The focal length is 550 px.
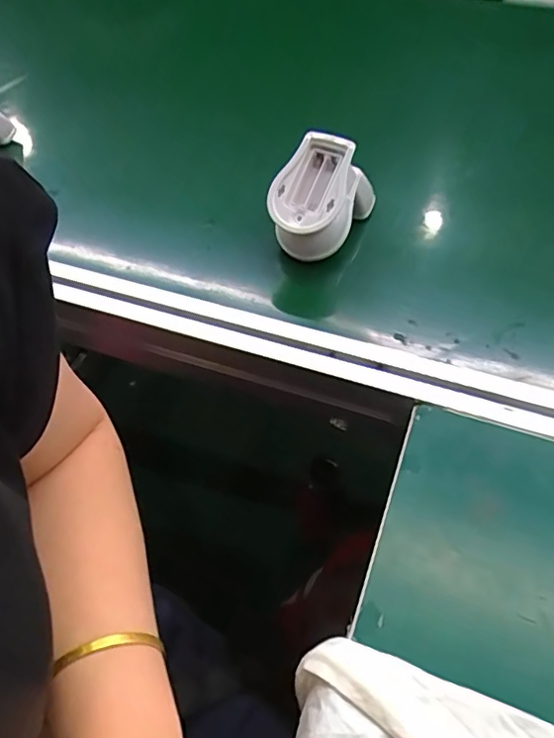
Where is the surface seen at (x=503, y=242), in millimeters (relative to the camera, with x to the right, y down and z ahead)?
(271, -151, 661)

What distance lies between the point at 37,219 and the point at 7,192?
0.055 ft

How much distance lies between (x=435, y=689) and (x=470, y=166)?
46.7cm

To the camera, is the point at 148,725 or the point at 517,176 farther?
the point at 517,176

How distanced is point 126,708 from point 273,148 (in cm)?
72.0

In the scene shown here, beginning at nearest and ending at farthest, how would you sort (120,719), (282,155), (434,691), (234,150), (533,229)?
1. (120,719)
2. (434,691)
3. (533,229)
4. (282,155)
5. (234,150)

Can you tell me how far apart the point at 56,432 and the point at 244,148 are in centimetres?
63.6

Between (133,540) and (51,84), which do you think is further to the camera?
(51,84)

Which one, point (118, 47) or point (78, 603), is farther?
point (118, 47)

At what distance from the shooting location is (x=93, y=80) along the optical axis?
3.292 feet

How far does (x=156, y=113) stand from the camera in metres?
0.95

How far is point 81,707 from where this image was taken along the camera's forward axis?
0.24 metres

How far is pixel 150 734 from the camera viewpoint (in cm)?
24.4

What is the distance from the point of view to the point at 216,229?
0.99 metres

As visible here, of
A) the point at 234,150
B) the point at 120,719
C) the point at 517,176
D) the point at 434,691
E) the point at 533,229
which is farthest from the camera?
the point at 234,150

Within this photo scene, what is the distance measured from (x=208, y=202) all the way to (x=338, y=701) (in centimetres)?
84.3

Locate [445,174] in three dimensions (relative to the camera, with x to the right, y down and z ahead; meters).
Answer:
(0.189, -0.218, 0.617)

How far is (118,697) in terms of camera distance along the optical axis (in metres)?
0.25

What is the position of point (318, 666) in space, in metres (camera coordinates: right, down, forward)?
(0.022, 0.156, 0.289)

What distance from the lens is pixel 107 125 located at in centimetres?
100.6

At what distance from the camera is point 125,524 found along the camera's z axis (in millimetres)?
336

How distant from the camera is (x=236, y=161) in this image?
2.879 feet

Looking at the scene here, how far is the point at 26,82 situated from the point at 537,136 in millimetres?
997
